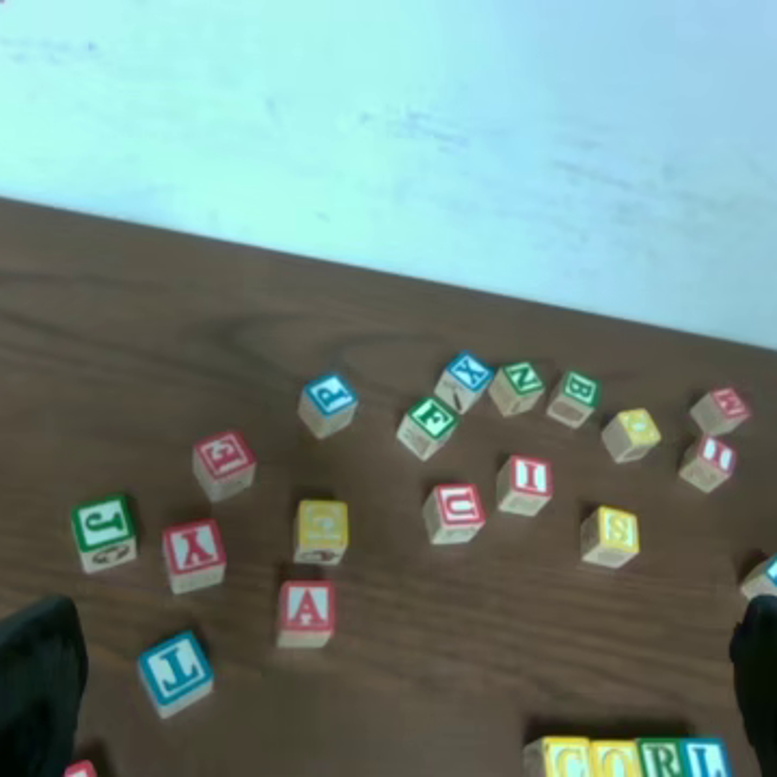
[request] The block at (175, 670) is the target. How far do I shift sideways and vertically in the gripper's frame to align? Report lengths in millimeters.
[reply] Left 120mm, down 223mm
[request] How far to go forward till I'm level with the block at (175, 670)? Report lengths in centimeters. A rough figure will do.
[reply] 19cm
